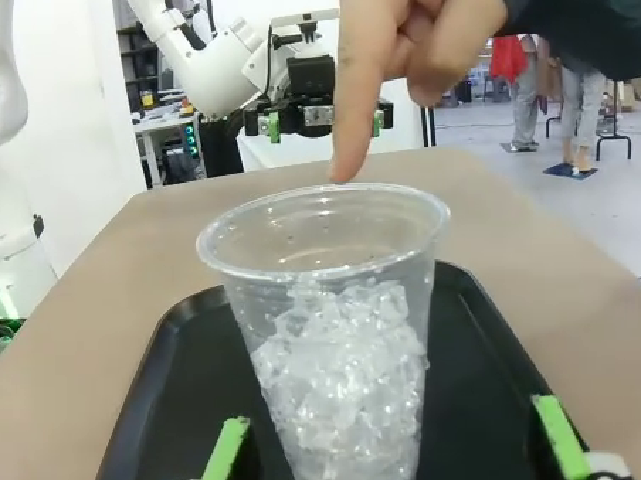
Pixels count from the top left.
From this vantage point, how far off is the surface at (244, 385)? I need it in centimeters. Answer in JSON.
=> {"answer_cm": 33.6}
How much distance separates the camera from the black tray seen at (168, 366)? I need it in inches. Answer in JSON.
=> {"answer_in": 14.5}
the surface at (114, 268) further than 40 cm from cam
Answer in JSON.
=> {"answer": true}
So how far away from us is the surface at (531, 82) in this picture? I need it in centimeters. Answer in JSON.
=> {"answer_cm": 370.3}
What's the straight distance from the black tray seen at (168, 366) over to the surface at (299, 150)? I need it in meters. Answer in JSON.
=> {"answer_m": 1.947}
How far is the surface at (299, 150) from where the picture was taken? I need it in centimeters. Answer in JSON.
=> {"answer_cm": 225.0}
